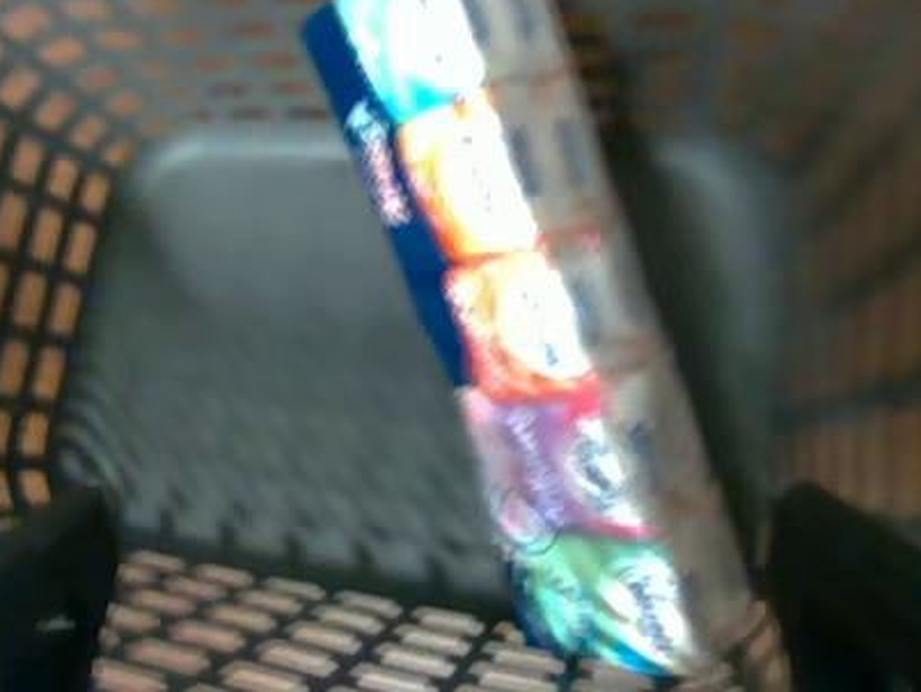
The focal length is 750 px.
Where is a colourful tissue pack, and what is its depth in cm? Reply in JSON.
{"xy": [436, 46], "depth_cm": 23.8}
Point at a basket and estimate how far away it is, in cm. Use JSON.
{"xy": [65, 299], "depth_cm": 40.8}
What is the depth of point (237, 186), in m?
0.42
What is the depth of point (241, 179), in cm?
42.3
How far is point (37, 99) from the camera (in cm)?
36.1
